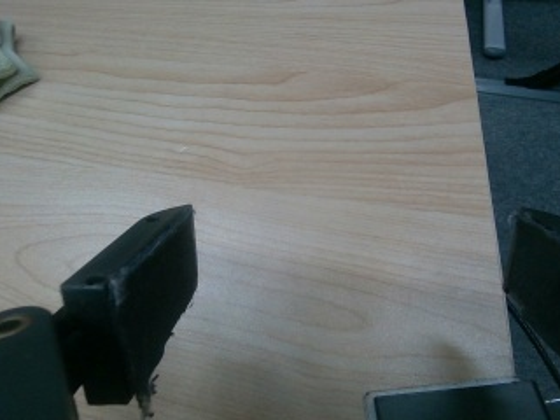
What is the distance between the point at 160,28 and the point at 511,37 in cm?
162.8

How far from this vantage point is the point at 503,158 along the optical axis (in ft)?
3.335

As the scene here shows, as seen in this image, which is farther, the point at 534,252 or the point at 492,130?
the point at 492,130

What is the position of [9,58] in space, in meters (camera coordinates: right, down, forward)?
(-0.141, -0.079, 0.211)

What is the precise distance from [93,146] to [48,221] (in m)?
0.043

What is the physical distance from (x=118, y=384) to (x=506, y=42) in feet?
5.709

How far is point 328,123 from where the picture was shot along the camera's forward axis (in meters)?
0.179

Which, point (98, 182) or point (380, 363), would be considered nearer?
point (380, 363)

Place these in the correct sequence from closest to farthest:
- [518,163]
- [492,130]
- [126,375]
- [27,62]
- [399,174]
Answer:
[126,375] < [399,174] < [27,62] < [518,163] < [492,130]

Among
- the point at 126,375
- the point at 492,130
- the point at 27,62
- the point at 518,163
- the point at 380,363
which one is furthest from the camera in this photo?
the point at 492,130

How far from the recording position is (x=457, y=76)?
0.195 meters

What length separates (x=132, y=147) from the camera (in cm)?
17.9

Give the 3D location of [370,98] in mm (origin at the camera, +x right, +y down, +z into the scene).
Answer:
(46, -56, 188)

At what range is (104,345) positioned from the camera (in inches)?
2.62

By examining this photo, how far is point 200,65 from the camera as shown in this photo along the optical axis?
21.8cm

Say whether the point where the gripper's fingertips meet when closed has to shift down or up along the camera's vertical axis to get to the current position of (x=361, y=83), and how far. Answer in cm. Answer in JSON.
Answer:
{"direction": "up", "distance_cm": 7.3}

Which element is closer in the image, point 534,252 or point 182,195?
point 534,252

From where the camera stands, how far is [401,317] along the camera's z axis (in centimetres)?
11.8

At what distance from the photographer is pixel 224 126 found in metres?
0.183

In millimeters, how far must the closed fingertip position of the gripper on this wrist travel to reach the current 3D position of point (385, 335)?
36

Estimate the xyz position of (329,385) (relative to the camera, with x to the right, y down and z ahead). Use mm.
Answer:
(15, 51, 108)

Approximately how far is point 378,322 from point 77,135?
16.0 centimetres

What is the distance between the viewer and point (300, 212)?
0.484ft

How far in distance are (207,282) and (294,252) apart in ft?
0.104

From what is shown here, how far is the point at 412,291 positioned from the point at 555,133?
1.242 m

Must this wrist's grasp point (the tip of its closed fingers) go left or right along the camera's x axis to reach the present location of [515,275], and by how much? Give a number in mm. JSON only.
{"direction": "right", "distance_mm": 37}

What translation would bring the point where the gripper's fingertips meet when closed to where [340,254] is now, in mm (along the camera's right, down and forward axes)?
(3, 10, 24)
